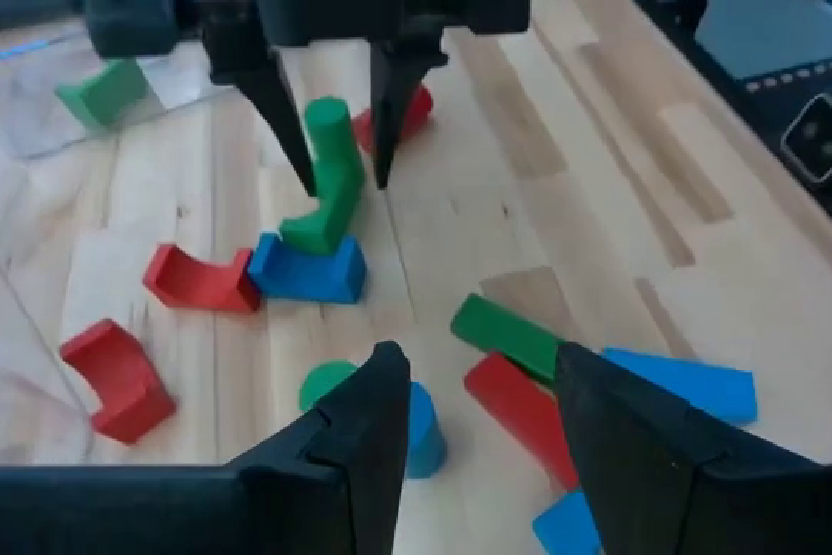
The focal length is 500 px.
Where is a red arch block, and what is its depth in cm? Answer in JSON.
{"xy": [193, 284], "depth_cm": 30.9}
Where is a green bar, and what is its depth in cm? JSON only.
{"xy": [490, 329], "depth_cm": 27.7}
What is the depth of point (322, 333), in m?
0.298
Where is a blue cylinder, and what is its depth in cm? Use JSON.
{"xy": [426, 441], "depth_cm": 20.7}
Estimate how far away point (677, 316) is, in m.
0.287
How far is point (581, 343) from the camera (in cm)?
28.3
